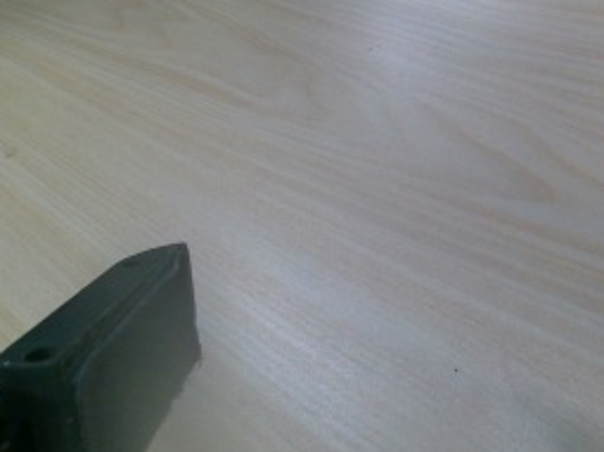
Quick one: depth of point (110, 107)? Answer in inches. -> 9.7
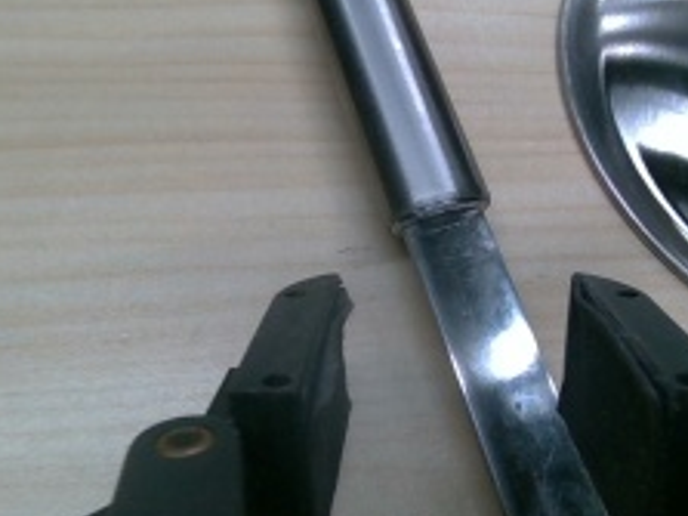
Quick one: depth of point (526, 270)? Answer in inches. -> 5.6
